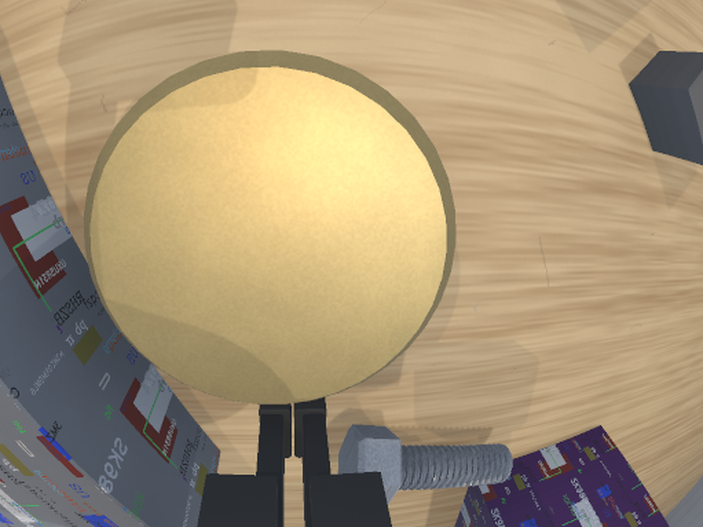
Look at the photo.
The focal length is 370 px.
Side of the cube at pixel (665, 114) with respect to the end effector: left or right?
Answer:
Right.
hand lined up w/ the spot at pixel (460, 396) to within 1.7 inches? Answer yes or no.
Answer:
No.
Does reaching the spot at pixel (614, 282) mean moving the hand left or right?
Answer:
Right.
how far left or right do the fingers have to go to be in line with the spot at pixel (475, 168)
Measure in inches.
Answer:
Right 2.2 inches.
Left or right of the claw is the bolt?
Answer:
Right.
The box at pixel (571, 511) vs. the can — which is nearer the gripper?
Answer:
The can.
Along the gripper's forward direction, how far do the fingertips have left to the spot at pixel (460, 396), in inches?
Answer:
Roughly 0.6 inches.
